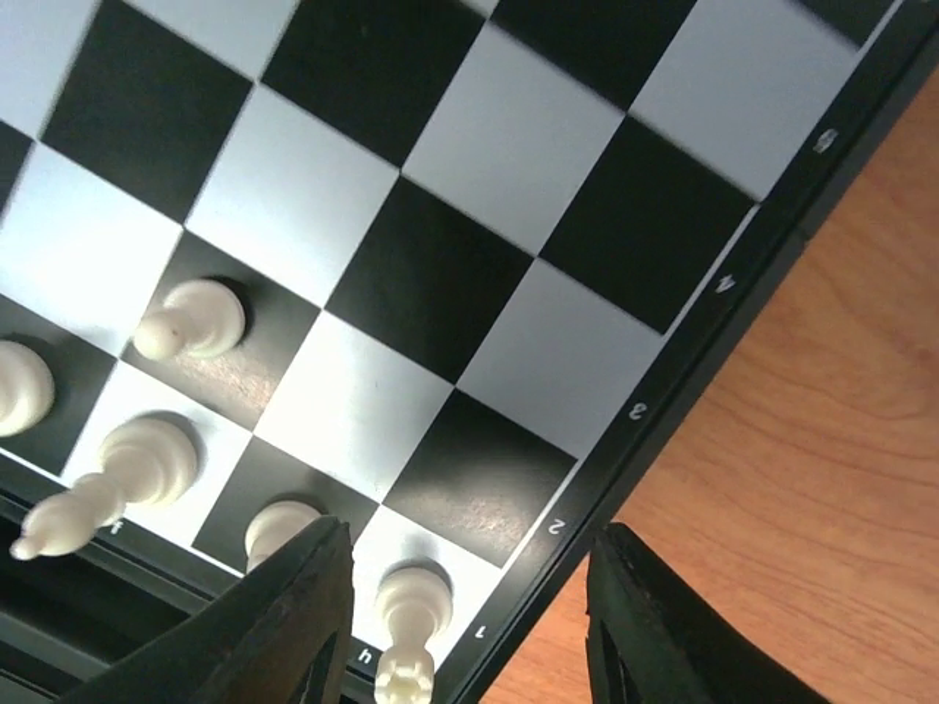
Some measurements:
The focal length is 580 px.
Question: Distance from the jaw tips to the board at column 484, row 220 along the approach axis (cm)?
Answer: 4cm

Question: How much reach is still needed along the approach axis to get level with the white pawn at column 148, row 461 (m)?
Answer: 0.02m

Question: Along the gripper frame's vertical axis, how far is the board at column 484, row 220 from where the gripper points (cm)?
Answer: Up 5cm

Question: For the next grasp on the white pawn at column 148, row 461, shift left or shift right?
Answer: Left

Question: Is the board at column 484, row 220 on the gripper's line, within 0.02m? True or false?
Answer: False

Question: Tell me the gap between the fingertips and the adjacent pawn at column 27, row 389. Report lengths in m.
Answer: 0.09m

